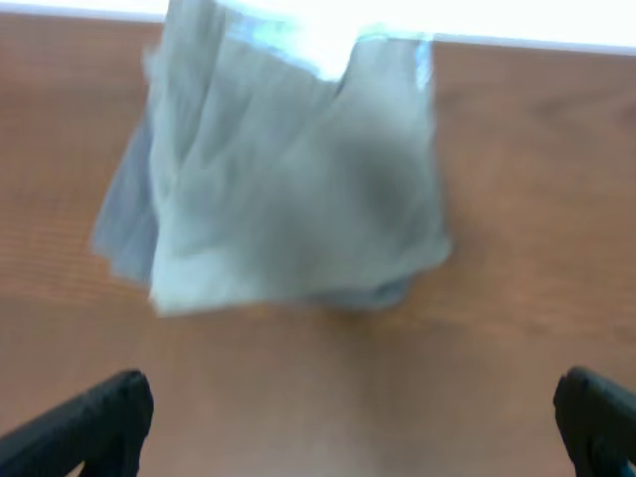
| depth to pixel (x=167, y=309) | 34.3 cm |
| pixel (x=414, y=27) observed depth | 49.6 cm |
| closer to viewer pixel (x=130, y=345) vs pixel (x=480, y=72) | pixel (x=130, y=345) |
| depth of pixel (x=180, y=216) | 34.0 cm |
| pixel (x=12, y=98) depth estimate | 50.2 cm |
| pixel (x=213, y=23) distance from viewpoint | 38.6 cm |
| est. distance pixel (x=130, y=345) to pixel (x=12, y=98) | 32.5 cm |
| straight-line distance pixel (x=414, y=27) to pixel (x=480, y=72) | 9.5 cm |
